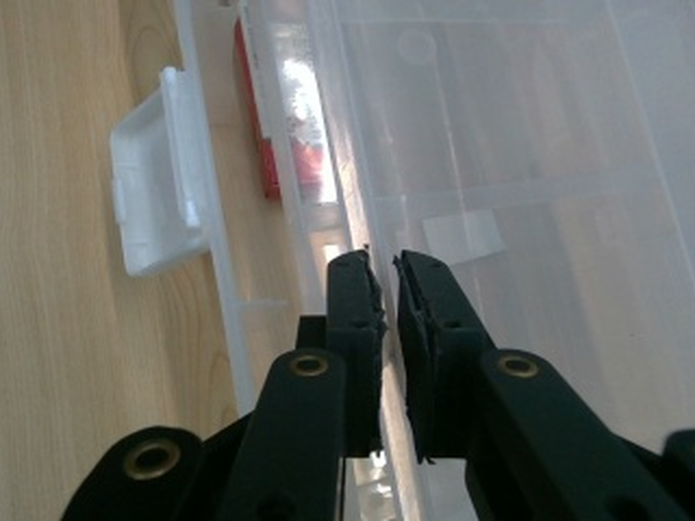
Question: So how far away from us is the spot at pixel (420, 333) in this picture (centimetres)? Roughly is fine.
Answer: 8 cm.

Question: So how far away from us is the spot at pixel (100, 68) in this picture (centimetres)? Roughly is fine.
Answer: 27 cm.

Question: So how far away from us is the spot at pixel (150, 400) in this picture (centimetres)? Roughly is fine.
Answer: 23 cm.

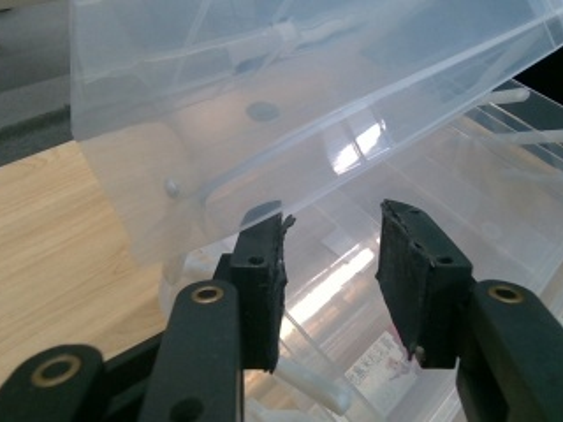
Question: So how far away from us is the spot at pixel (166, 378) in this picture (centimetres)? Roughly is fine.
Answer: 5 cm.

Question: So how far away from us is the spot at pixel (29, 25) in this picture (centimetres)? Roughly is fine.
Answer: 169 cm.

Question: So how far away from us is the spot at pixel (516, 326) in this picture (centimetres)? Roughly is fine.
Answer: 6 cm.

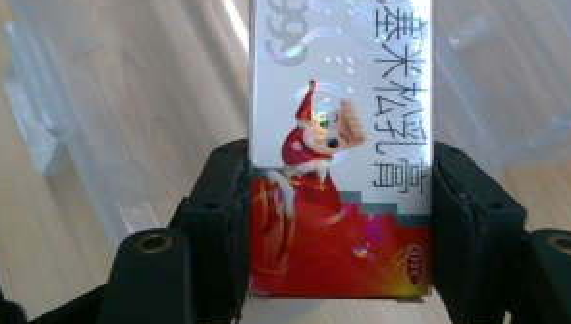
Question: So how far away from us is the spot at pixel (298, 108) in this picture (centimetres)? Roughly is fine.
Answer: 9 cm.

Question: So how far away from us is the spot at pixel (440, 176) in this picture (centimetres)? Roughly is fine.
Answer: 9 cm.

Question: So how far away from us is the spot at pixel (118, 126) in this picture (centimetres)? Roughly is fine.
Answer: 30 cm.

